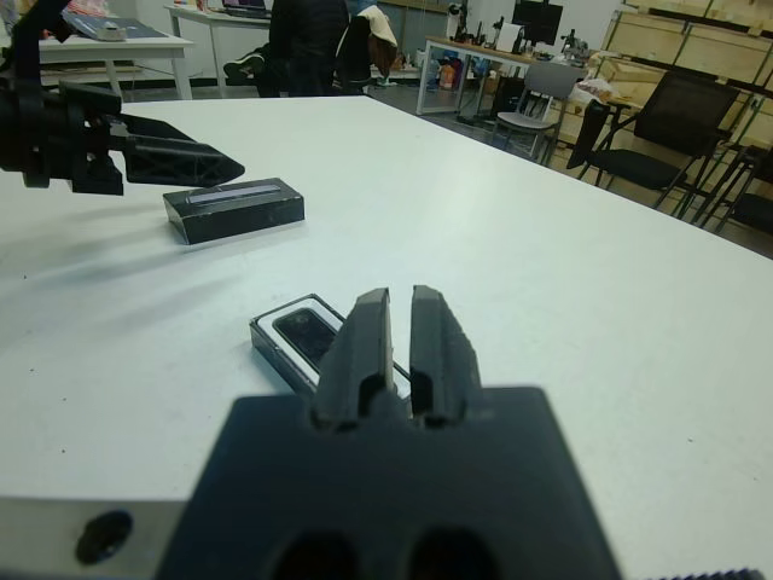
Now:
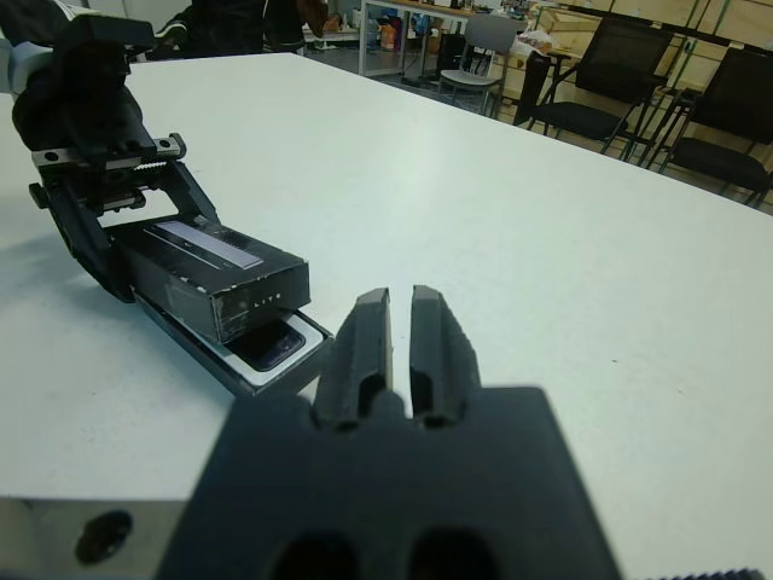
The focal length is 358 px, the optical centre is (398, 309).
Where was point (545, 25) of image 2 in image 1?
[605, 74]
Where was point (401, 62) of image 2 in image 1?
[458, 101]
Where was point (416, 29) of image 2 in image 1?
[474, 70]
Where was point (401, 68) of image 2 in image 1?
[458, 106]
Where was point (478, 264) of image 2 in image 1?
[551, 324]
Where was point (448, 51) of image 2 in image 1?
[505, 93]
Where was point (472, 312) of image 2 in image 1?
[547, 375]
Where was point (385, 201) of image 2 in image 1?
[459, 251]
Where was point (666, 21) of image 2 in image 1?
[732, 76]
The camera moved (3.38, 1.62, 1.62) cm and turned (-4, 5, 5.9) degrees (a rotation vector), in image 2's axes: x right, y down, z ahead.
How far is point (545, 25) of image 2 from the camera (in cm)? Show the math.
Same point in image 1: (605, 74)
Lens distortion: small
Corrected for the turn = (605, 74) rotated by (4, -5, -5.9) degrees = (548, 29)
Shift in y = 29 - 25 = 4 px, too small to triangulate
Estimated depth: about 253.0 cm
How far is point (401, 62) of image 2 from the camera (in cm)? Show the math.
Same point in image 1: (458, 101)
Lens distortion: small
Corrected for the turn = (458, 101) rotated by (4, -5, -5.9) degrees = (405, 64)
Shift in x = 405 - 401 = 4 px, too small to triangulate
Estimated depth: about 368.3 cm
